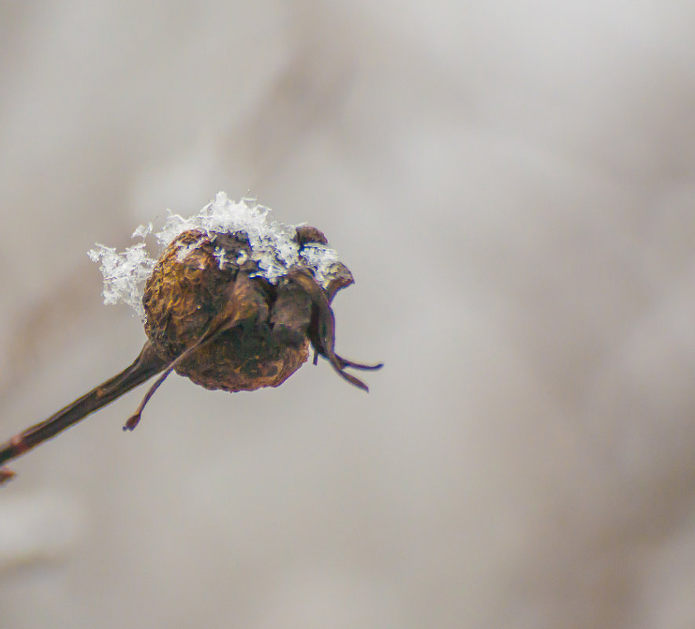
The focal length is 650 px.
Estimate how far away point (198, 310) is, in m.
0.04
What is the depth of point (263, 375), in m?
0.04
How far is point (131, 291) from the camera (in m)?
0.05
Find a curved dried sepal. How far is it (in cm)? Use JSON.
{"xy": [325, 328], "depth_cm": 4.3}
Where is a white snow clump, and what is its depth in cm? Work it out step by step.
Position in the image: (212, 221)
Endpoints: (94, 261), (332, 249)
Size in pixels = √((332 − 94)² + (261 − 249)²) = 238 px
Physical size ≈ 1.6 cm
Depth = focal length × physical size / size in pixels = 650 × 1.6 / 238 = 4.4 cm
